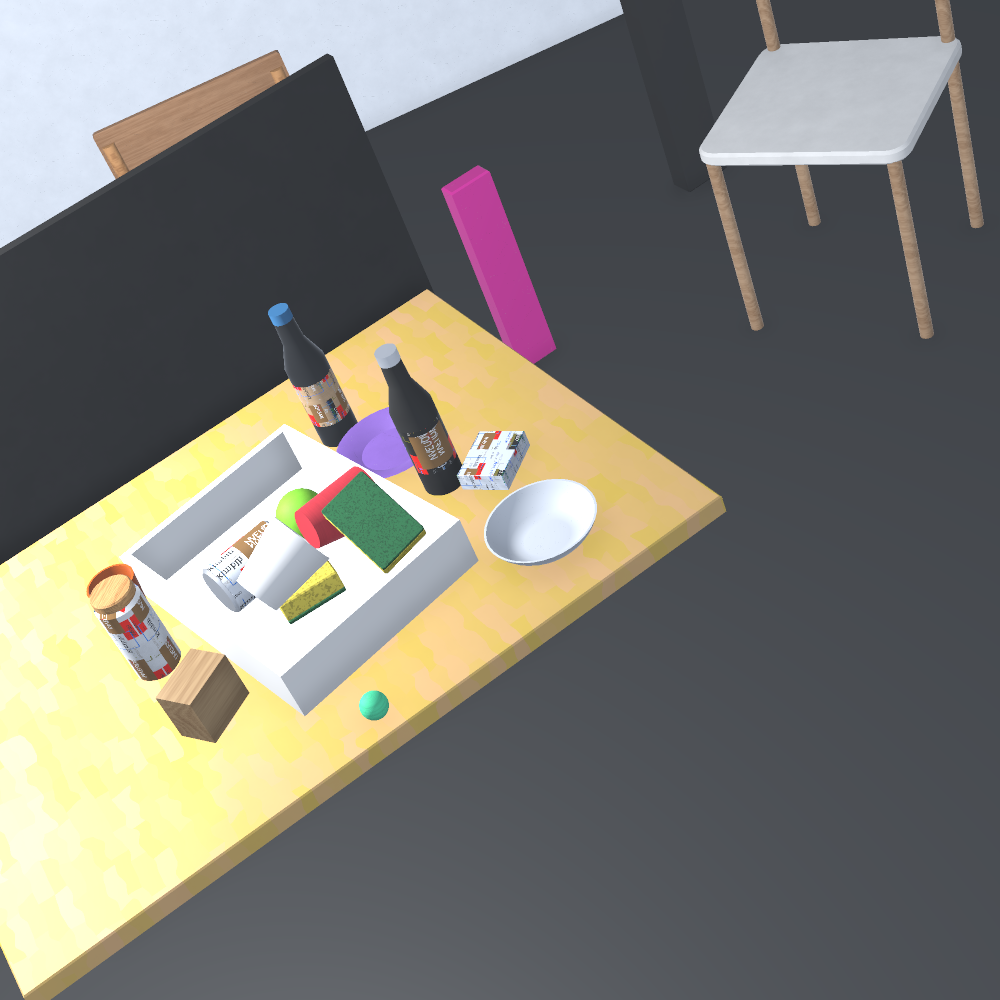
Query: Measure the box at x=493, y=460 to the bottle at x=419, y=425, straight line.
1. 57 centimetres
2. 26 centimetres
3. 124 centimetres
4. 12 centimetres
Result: 4
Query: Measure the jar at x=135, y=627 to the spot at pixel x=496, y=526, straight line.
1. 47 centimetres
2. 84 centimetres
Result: 1
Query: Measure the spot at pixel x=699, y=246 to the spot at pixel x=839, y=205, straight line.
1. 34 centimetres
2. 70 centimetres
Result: 1
